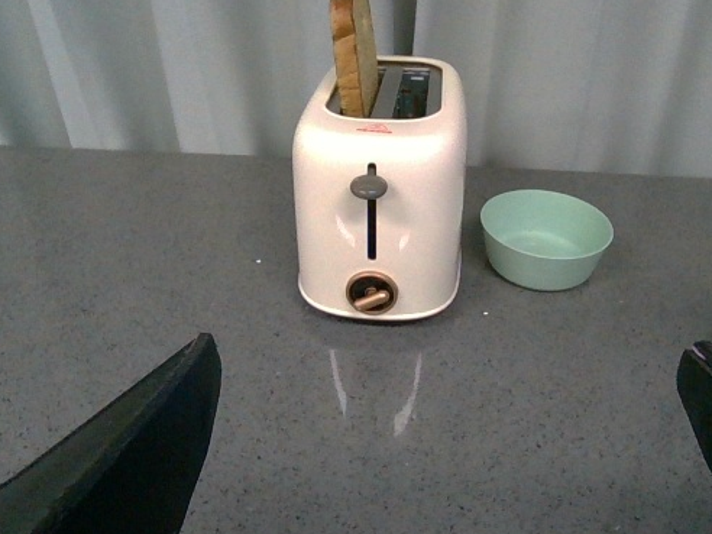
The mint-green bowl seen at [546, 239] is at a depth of 58.4 cm.
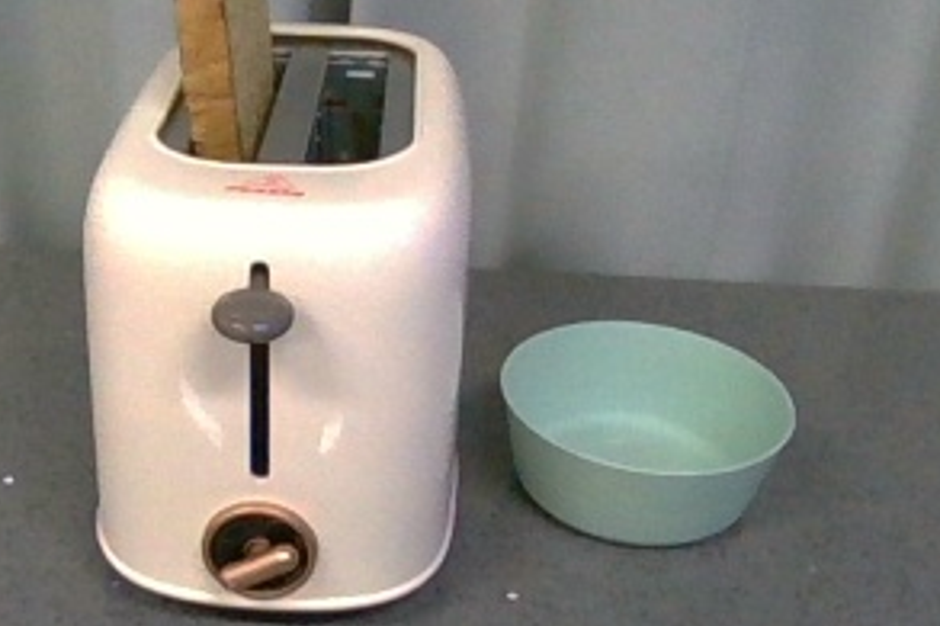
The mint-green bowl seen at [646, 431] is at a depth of 58.4 cm.
